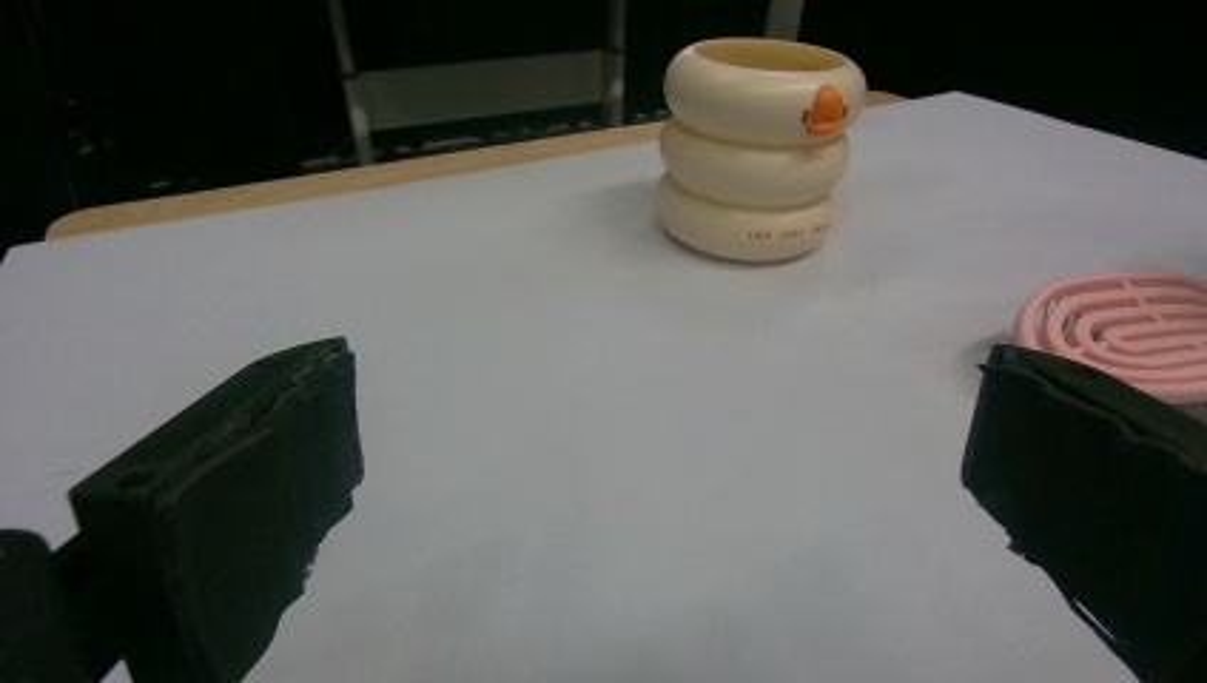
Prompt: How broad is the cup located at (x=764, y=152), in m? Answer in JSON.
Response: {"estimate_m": 0.10}

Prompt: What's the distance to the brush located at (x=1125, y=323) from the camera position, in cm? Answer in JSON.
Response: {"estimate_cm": 25}

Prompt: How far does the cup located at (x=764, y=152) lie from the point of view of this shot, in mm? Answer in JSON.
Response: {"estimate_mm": 301}

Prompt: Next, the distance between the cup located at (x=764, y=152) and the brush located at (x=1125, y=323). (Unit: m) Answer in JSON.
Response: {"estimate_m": 0.17}

